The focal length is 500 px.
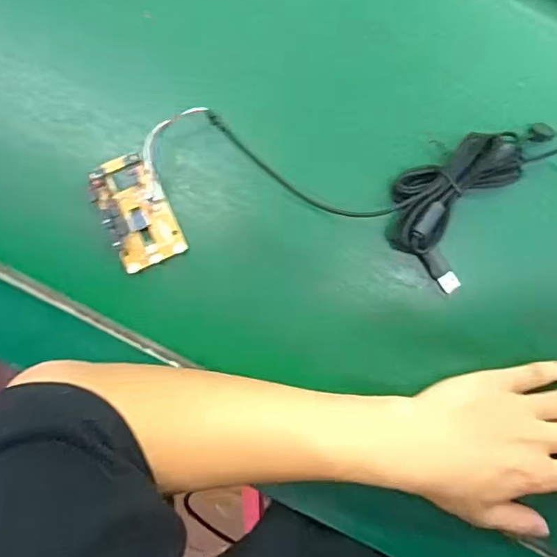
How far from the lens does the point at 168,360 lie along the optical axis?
0.376 metres

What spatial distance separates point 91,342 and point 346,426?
0.720 ft

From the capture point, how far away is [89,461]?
26.6cm

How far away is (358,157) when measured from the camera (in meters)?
0.462

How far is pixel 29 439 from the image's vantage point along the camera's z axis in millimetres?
267

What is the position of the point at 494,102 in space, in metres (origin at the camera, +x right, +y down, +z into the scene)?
(0.169, -0.138, 0.369)

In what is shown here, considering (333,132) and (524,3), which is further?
(333,132)

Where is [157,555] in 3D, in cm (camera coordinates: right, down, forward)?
(-5.5, 12.8, 24.8)

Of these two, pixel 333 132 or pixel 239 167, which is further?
pixel 333 132

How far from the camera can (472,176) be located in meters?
0.338

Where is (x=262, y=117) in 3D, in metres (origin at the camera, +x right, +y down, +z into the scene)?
(-0.015, -0.163, 0.496)

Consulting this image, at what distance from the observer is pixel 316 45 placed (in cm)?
44.0

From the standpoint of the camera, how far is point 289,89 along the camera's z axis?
474 mm

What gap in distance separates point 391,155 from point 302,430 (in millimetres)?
250

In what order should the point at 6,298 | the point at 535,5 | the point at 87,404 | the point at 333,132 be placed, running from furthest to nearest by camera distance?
the point at 333,132 > the point at 6,298 > the point at 535,5 > the point at 87,404

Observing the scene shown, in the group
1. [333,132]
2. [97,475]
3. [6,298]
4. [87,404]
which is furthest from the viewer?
[333,132]

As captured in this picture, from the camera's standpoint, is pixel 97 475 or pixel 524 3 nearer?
pixel 97 475

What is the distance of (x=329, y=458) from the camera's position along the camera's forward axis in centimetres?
33.8

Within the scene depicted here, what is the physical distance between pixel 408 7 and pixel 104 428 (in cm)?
37.2

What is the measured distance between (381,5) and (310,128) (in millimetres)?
127

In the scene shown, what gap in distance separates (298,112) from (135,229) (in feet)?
0.693

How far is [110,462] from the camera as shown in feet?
0.893
